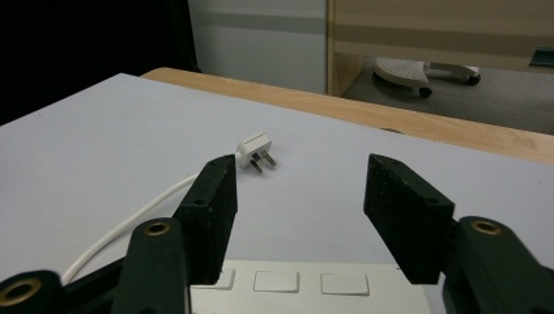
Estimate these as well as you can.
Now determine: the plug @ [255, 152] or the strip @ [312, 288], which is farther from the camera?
the plug
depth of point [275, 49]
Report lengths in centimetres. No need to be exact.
~146 centimetres
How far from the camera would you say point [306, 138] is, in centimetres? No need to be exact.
~35 centimetres
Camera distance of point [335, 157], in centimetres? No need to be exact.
~32 centimetres
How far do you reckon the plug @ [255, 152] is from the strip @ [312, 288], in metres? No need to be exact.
~0.15 metres
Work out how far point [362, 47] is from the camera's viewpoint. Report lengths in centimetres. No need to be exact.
~131 centimetres
